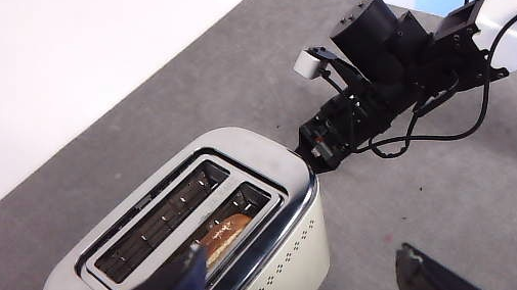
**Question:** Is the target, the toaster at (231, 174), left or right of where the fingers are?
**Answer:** Easy: left.

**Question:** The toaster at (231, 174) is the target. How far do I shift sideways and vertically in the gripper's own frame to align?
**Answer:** It's 6.9 centimetres to the left and 9.3 centimetres down in the gripper's frame.

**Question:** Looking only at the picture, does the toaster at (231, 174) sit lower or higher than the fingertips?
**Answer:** The toaster at (231, 174) is higher in the picture.

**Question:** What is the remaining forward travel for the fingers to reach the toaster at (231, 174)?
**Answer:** Roughly 30.7 centimetres.

